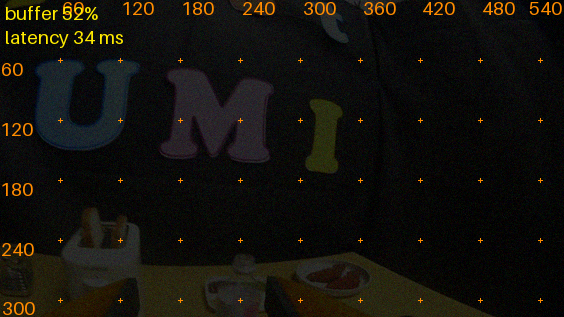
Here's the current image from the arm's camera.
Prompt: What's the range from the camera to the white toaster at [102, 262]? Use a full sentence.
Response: The photo places the white toaster at [102, 262] at a depth of 27.6 centimetres.

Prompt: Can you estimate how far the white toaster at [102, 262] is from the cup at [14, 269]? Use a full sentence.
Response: The vector from the cup at [14, 269] to the white toaster at [102, 262] has a length of 24.5 centimetres.

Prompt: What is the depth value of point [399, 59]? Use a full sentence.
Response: From the viewpoint of this photo, point [399, 59] is 124.0 centimetres away.

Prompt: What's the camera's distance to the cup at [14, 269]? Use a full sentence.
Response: Looking through the camera, the cup at [14, 269] is about 24.6 centimetres away.

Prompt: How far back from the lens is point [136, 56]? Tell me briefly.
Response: Point [136, 56] appears at a camera distance of 63.7 centimetres.

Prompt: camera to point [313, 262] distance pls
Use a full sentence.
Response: From the viewpoint of this photo, point [313, 262] is 70.0 centimetres away.

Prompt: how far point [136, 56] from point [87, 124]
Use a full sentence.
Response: The real-world distance between point [136, 56] and point [87, 124] is approximately 27.8 centimetres.

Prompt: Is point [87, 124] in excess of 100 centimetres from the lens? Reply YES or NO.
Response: NO.

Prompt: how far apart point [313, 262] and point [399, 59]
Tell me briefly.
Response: The Euclidean distance from point [313, 262] to point [399, 59] measures 122.6 centimetres.

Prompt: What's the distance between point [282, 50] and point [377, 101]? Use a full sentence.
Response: In the real scene, point [282, 50] and point [377, 101] are separated by 59.6 centimetres, point to point.

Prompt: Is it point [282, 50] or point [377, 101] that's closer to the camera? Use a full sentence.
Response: Of point [377, 101] and point [282, 50], the one nearer the lens is point [282, 50].

